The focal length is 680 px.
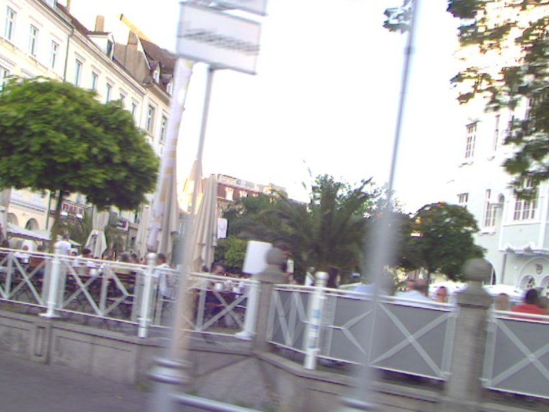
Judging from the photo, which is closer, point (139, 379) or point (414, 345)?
point (414, 345)

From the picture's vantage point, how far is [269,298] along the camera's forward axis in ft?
27.9

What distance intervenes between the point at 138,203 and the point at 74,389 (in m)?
4.29

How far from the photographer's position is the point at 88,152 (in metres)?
9.62

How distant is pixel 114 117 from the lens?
1021 cm

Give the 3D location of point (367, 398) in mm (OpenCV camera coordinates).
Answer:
(917, 1843, 6723)

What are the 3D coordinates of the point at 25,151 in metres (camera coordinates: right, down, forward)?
(-3.58, -0.76, 9.65)

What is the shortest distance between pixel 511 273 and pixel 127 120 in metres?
27.5

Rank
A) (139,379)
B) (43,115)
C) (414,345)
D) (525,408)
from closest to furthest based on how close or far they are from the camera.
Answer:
(414,345), (525,408), (139,379), (43,115)

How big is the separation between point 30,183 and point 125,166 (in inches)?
56.4

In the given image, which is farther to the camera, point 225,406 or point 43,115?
point 43,115

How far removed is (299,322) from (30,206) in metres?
35.4

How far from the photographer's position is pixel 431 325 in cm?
668

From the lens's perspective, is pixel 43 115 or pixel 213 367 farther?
pixel 43 115

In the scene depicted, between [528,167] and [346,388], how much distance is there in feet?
16.0

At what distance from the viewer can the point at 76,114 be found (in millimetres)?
10026

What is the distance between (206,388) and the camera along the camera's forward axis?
7.88 meters

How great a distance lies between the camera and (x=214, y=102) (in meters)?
2.88

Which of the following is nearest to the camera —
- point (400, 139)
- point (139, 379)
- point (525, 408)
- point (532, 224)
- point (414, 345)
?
point (400, 139)

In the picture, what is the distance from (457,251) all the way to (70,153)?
31.2ft

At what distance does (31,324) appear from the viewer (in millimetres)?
8757

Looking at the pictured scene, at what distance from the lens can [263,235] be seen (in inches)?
549

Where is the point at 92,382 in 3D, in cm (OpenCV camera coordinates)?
(-217, 201, 779)
